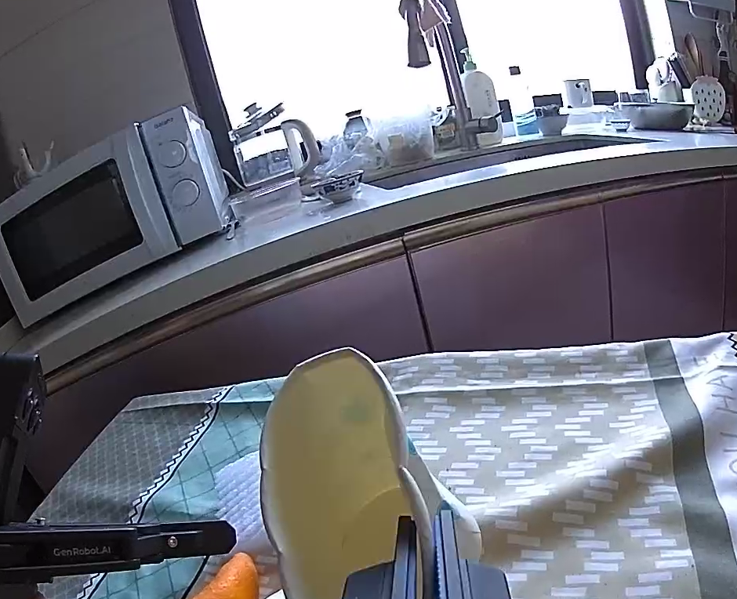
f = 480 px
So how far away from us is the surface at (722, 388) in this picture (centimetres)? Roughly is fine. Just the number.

24

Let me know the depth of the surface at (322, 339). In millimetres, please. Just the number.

689

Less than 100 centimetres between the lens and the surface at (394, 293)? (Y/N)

Y.

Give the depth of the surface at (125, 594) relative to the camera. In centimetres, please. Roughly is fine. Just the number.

23

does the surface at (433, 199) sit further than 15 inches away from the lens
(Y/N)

Y.

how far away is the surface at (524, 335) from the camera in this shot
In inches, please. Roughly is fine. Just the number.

30

